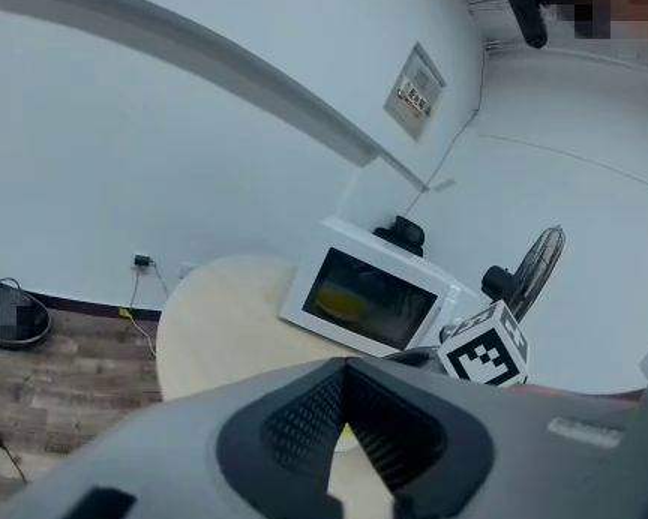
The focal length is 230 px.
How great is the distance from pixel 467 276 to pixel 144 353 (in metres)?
2.068

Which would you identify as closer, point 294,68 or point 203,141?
point 294,68

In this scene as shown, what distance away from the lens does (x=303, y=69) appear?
846mm

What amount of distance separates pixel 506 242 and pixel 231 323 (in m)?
1.709

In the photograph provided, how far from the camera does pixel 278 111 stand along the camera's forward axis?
1028 millimetres

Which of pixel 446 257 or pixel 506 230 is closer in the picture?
pixel 506 230

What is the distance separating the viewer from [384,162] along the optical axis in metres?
1.449

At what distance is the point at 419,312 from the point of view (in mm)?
489

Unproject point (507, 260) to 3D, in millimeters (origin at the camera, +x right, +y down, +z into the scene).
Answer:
(1260, 15, 1285)

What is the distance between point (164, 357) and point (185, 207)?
3.075 ft

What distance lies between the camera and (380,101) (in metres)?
1.118

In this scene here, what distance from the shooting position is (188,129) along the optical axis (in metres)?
0.861

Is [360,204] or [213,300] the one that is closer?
[213,300]

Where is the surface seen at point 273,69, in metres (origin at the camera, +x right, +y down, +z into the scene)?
(-0.233, -0.832, 0.807)

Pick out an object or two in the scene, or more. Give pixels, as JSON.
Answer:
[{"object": "fan", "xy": [539, 266]}]

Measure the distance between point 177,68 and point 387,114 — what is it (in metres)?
1.138

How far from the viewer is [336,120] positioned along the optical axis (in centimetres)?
116.6

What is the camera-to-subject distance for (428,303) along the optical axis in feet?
1.574
